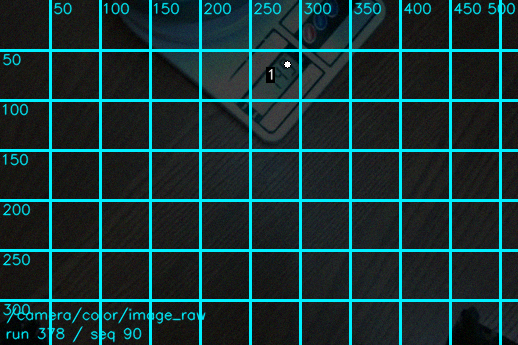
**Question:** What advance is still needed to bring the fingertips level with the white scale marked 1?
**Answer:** Close to 28.1 cm.

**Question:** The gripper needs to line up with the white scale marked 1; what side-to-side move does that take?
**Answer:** For the white scale marked 1: 2.9 cm to the right.

